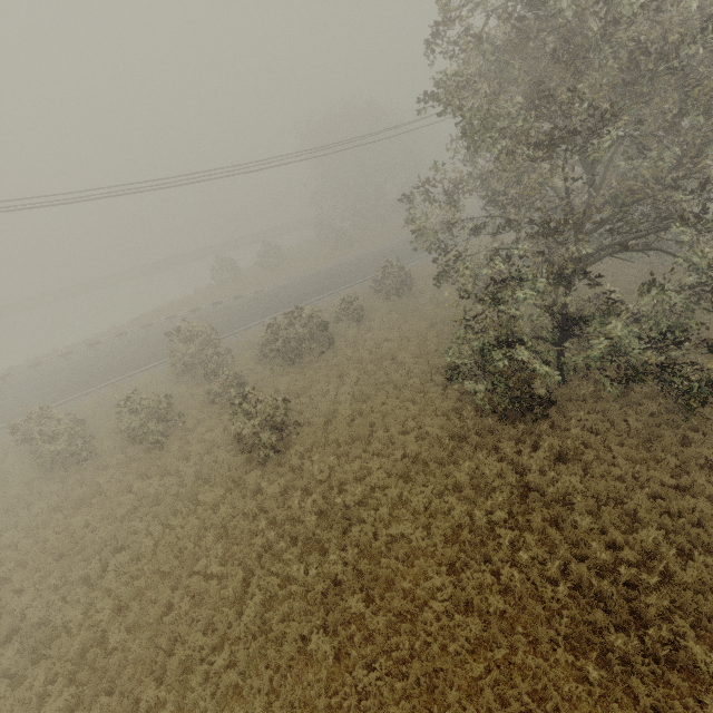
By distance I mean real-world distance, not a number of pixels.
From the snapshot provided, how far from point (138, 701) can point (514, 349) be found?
45.7ft

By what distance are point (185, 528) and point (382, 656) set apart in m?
7.87

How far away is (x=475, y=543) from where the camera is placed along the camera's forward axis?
1066 centimetres

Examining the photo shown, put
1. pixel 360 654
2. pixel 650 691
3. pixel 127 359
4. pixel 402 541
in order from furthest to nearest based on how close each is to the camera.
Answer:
pixel 127 359 > pixel 402 541 > pixel 360 654 > pixel 650 691

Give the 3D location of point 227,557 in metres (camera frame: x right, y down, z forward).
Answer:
(-4.24, 6.62, 11.74)

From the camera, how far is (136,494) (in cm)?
1488

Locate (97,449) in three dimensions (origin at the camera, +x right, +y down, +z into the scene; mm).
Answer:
(-12692, 4558, 17469)

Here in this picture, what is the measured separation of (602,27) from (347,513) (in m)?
14.1

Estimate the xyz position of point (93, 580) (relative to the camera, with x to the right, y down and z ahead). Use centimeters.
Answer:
(-867, 738, 1173)

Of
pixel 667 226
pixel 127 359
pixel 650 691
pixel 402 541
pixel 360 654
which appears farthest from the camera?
pixel 127 359

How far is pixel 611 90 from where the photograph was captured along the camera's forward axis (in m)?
8.68

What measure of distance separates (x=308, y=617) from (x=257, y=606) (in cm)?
145

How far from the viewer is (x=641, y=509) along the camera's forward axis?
9.98 m

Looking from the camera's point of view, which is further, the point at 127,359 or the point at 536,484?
the point at 127,359

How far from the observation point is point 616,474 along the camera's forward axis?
456 inches

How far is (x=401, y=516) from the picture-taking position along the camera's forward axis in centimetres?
1168

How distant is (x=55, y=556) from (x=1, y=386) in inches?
870

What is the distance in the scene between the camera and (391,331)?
22.8 meters

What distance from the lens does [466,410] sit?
14680 millimetres

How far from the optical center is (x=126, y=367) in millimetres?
25219

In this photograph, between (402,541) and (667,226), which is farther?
(667,226)

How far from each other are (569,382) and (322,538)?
11943mm

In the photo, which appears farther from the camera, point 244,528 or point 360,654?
point 244,528
